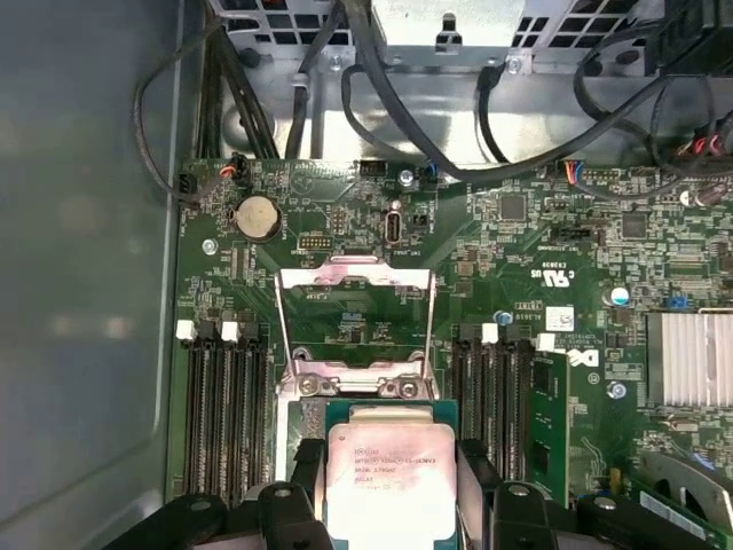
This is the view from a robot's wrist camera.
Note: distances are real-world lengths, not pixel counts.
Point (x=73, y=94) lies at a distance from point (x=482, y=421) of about 20 centimeters.
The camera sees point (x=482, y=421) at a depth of 21 centimeters.
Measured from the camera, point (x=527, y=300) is 21 centimeters away.
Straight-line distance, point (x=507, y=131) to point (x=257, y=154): 13 centimeters.
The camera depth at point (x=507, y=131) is 23 centimeters.
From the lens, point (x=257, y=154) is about 23 centimeters away.
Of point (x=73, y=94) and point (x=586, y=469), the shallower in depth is point (x=73, y=94).
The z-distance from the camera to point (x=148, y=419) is 20 centimeters.
